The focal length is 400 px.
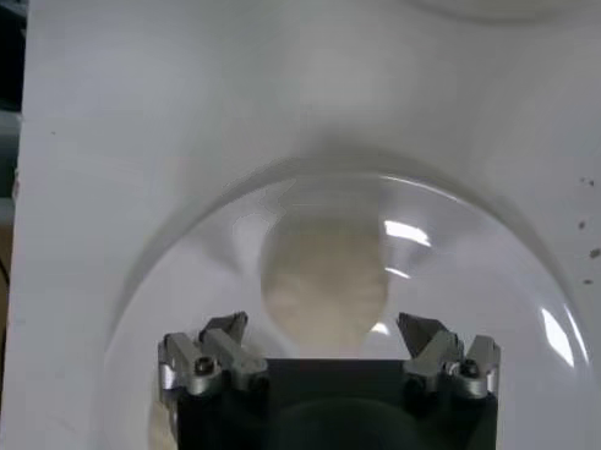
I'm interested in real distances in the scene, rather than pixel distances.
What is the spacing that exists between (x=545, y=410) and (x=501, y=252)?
0.112 metres

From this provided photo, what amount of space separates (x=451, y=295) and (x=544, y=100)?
0.156 metres

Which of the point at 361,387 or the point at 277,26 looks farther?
the point at 277,26

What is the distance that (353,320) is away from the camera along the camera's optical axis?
26.9 centimetres

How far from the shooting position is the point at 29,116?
0.276m

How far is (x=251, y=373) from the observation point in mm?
144

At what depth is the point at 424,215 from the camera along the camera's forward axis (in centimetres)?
26.2

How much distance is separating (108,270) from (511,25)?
1.094 feet

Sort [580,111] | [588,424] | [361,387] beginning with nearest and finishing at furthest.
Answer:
[361,387] < [588,424] < [580,111]

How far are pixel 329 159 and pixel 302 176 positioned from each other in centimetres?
3.5

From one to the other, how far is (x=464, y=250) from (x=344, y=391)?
158 millimetres

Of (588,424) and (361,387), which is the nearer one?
(361,387)

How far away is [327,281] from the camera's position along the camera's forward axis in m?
0.268

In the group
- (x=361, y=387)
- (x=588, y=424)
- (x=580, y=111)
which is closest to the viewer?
(x=361, y=387)

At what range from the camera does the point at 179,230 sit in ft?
0.904

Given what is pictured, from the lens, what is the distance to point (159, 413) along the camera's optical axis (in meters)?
0.263

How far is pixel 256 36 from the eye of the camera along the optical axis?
282mm

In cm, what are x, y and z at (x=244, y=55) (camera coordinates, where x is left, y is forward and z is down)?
(4.0, 28.2, -11.9)

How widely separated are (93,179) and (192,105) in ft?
0.278

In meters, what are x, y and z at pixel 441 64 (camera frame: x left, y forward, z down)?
(-0.100, 0.284, -0.115)

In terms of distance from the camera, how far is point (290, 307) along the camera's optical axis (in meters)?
0.269

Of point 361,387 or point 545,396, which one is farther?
point 545,396

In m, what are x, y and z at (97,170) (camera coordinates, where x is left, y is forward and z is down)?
(0.140, 0.276, -0.037)
